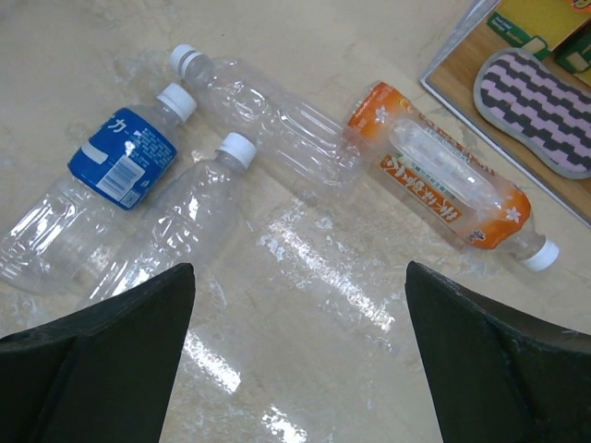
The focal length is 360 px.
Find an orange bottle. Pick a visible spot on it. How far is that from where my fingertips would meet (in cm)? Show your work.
Where the fingertips would meet: at (299, 270), depth ≈ 14.9 cm
Orange bottle: at (475, 200), depth ≈ 30.3 cm
Forward = object depth − fingertip depth = 30.3 − 14.9 = 15.4 cm
Right of the fingertips ≈ 14.6 cm
Down from the fingertips ≈ -4.0 cm
Straight-line distance = √(forward² + right² + down²) = √(15.4² + 14.6² + (-4.0)²) = 21.6 cm
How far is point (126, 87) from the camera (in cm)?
36.5
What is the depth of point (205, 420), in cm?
31.8
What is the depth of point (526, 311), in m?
0.35
